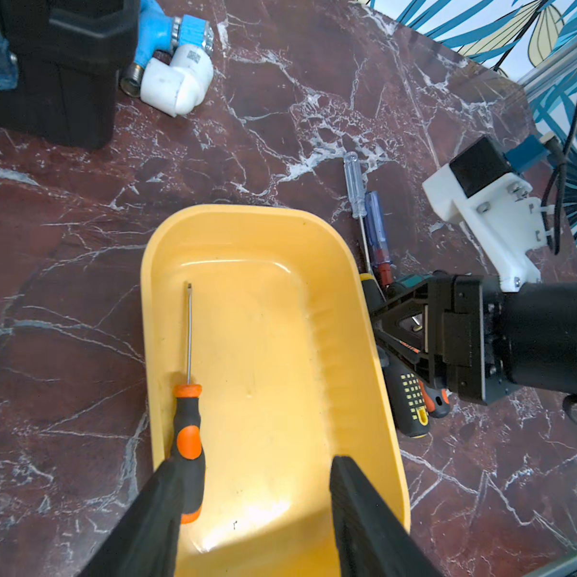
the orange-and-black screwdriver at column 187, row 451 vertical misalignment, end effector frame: Down by 9.7 centimetres
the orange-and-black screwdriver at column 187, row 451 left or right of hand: Left
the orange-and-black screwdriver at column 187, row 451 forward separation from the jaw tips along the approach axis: 8.1 centimetres
